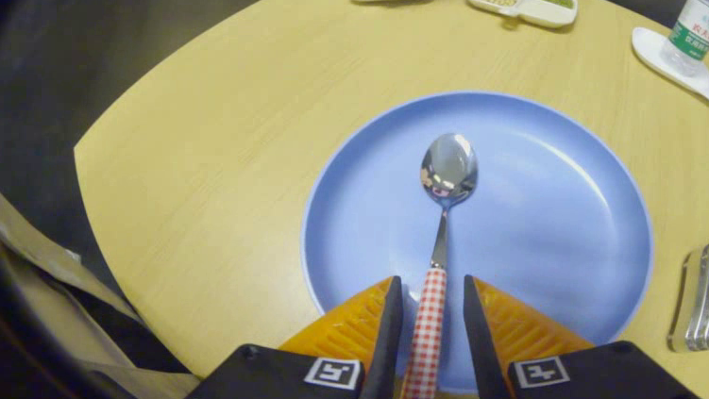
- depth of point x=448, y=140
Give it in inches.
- 7.9 in
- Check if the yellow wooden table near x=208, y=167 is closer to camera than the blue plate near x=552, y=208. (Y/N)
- N
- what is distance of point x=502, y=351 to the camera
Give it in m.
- 0.081 m
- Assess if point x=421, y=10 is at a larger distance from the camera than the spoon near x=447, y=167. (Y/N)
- Y
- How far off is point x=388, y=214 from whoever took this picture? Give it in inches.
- 7.6 in
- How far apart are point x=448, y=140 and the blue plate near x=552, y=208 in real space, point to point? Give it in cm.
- 8.9 cm
